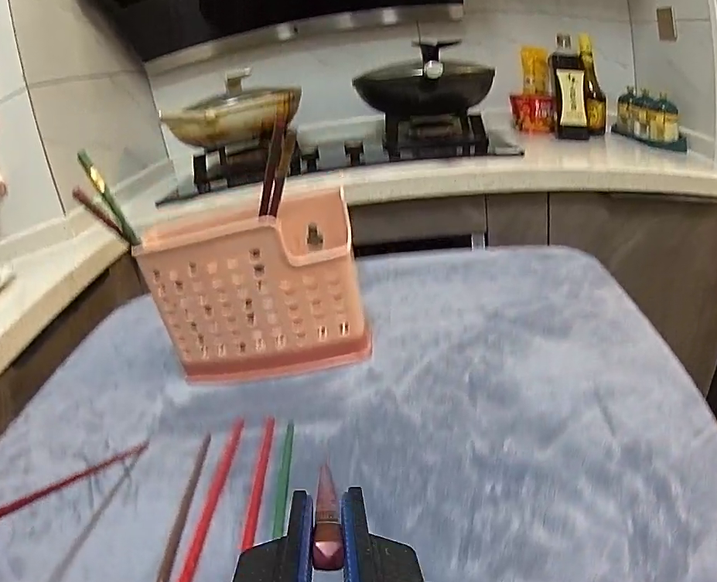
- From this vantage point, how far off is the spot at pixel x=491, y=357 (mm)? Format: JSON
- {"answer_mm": 398}
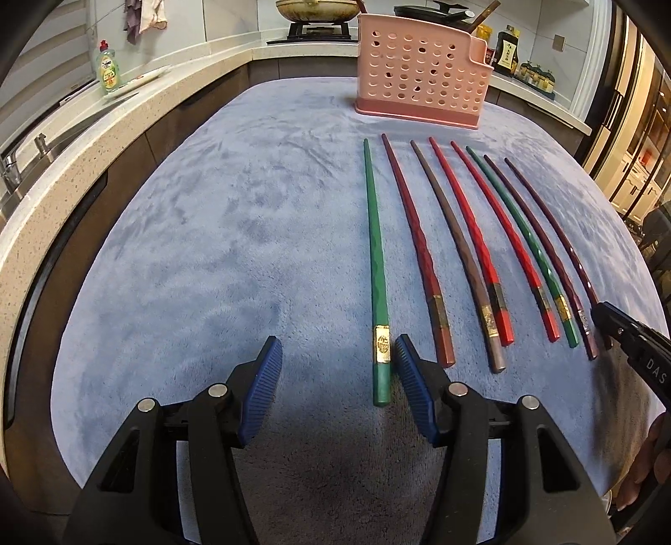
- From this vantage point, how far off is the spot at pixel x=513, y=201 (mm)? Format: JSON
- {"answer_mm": 197}
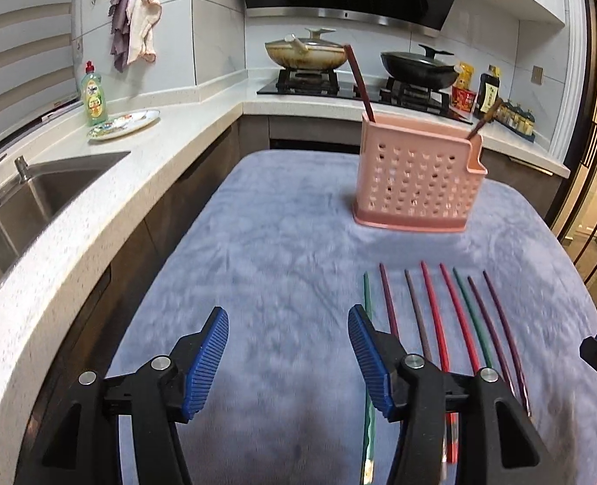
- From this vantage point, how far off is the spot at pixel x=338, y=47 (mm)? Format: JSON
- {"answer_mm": 717}
